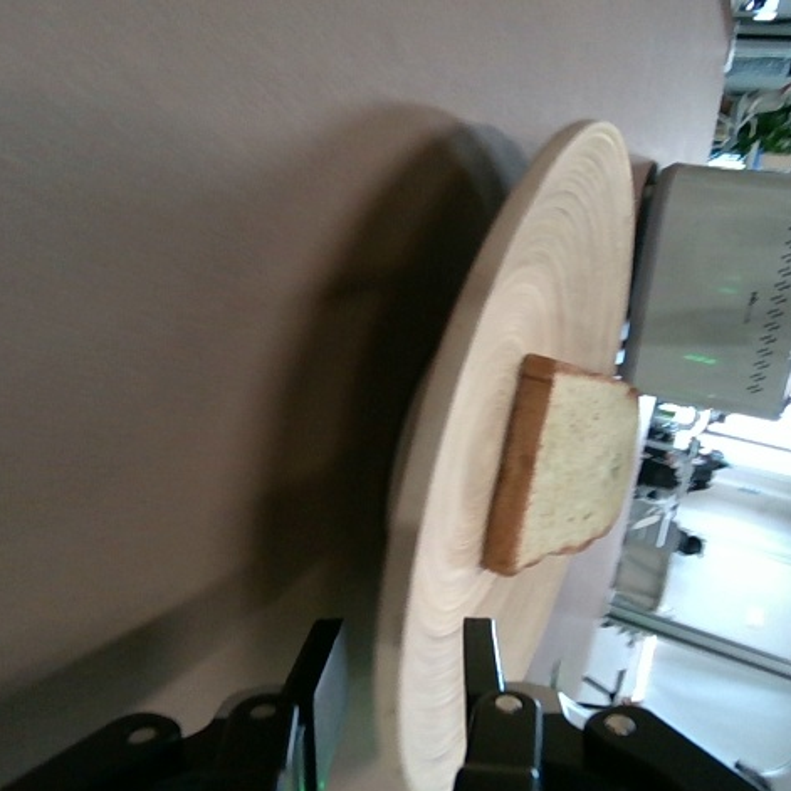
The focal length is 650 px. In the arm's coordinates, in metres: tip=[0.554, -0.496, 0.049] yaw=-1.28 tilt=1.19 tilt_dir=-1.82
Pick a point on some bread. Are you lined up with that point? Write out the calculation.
Bread: pixel (539, 499)
Going straight down, the gripper lands at: (245, 591)
Gap right in the image: about 0.156 m
Gap up in the image: about -0.076 m, after correcting for the viewing angle (in raw pixels, the point is above the landing spot)
Image right, in the arm's axes = (cos(yaw), sin(yaw)) = (cos(-1.28), sin(-1.28)) = (0.287, -0.958)
Image up, in the arm's axes = (-sin(yaw), cos(yaw)) = (0.958, 0.287)
Move = gap right * image right + gap up * image up = 0.156 * (0.287, -0.958) + (-0.076) * (0.958, 0.287) = (-0.028, -0.171) m
Goal = tip + move = (0.554, -0.496) + (-0.028, -0.171) = (0.526, -0.667) m
Length of the move = sqrt((-0.028)^2 + (-0.171)^2) = 0.173 m
Lined up (within 0.02 m)? 0.173 >= 0.02, so no
